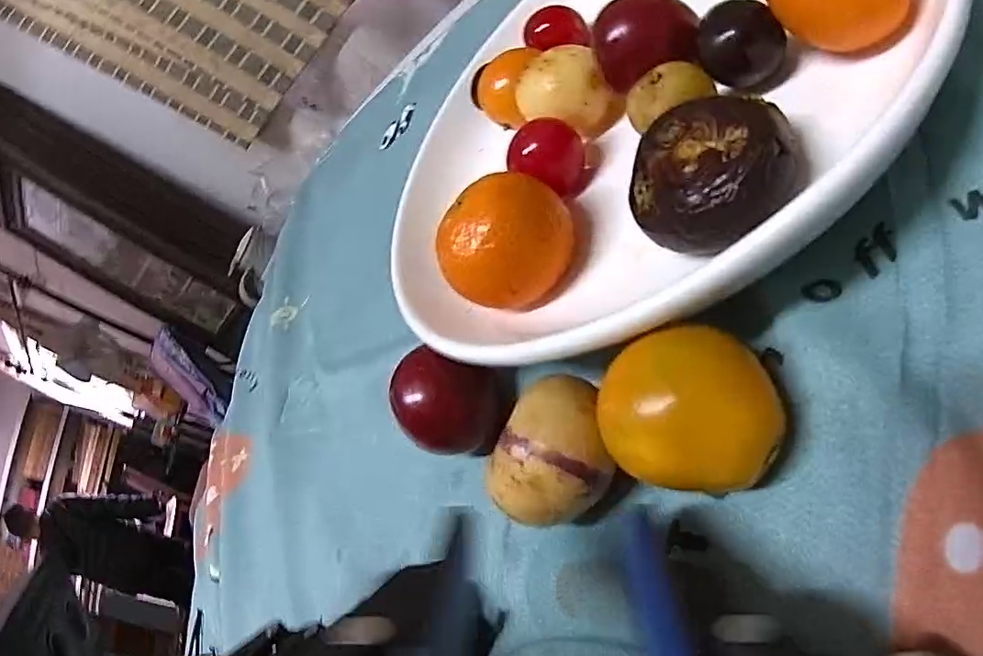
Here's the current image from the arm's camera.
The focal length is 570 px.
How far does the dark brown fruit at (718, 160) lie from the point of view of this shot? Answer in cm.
Roughly 12.0 centimetres
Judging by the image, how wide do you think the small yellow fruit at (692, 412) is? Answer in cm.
Roughly 4.0 centimetres
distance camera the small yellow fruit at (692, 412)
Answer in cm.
Roughly 11.0 centimetres
